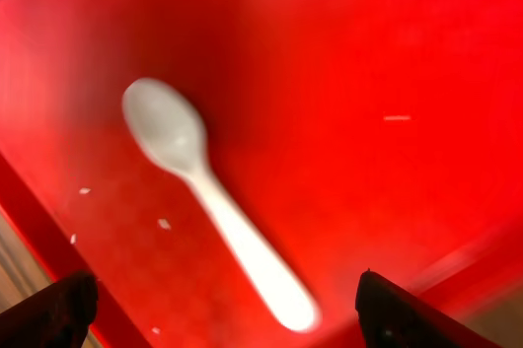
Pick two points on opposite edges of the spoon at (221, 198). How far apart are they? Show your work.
Physical size: about 16.4 cm
Edge pixels: (132, 83), (318, 322)
Size in the image = sqrt((318 - 132)^2 + (322 - 83)^2) = 303 px
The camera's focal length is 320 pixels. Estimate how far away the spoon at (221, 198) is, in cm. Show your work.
Depth = focal length * physical size / size in the image = 320 * 16.4 / 303 = 17.3 cm
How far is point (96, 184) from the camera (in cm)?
18.5
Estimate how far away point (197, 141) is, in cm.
16.9
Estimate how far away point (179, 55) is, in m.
0.17
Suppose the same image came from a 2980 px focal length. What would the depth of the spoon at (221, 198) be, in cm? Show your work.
Depth = focal length * physical size / size in the image = 2980 * 16.4 / 303 = 161.3 cm
